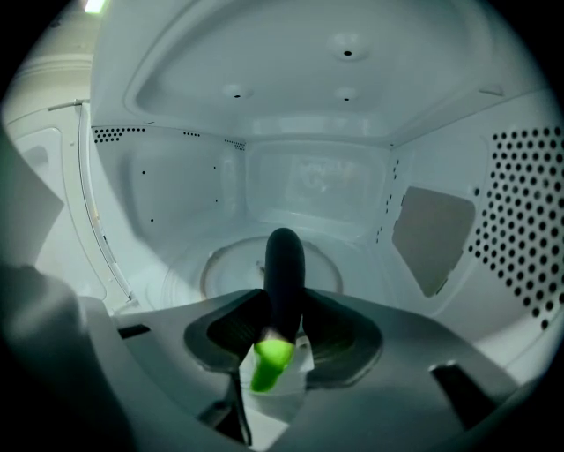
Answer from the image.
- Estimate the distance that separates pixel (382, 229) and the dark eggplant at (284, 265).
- 17.2 centimeters
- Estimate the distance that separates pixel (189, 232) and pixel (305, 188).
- 22.5 centimeters
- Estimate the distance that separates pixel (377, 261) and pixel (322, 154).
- 19.7 centimeters
